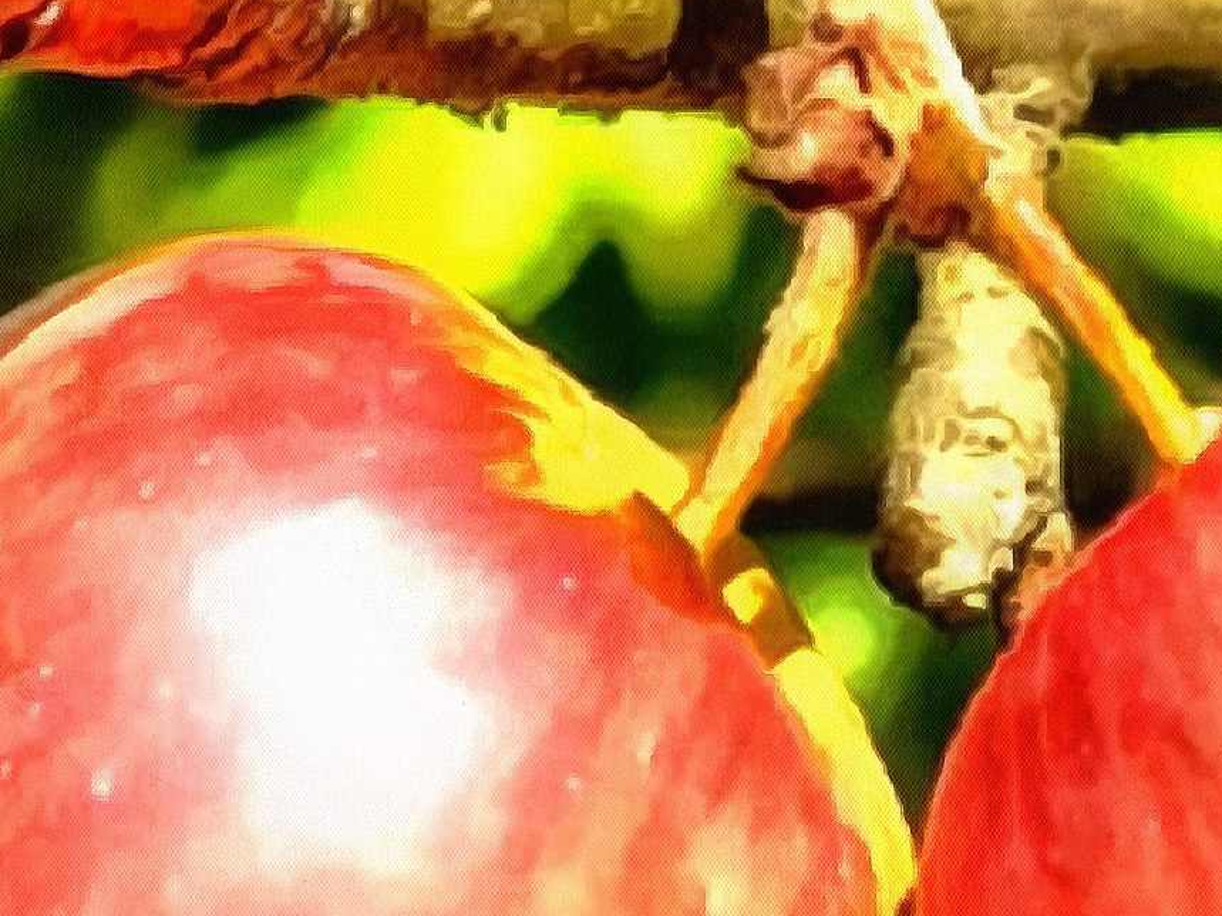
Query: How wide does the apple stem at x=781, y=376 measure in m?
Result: Around 0.003 m across.
